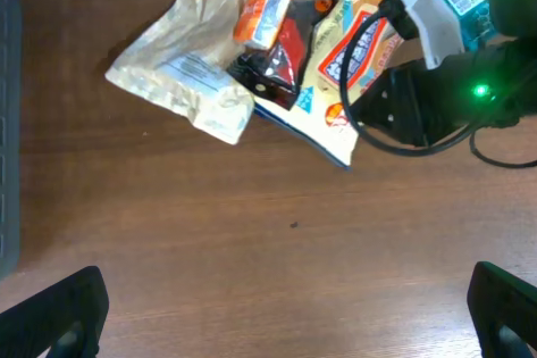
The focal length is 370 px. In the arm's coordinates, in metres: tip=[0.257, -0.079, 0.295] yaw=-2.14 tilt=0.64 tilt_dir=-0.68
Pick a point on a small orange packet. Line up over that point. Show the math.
Small orange packet: at (258, 27)
Where the gripper would land: (266, 235)
Error right in the picture ≈ -0.014 m
Error up in the picture ≈ 0.201 m
Picture right, in the arm's axes = (cos(yaw), sin(yaw)) = (cos(-2.14), sin(-2.14)) = (-0.539, -0.842)
Picture up, in the arm's axes = (-sin(yaw), cos(yaw)) = (0.842, -0.539)
Move = error right × picture right + error up × picture up = -0.014 × (-0.539, -0.842) + 0.201 × (0.842, -0.539) = (0.177, -0.097) m
Goal = tip + move = (0.257, -0.079) + (0.177, -0.097) = (0.434, -0.176) m
Distance to move = √(0.177² + (-0.097)²) = 0.202 m
Lined up already (within 0.02 m)? 0.202 ≥ 0.02, so no
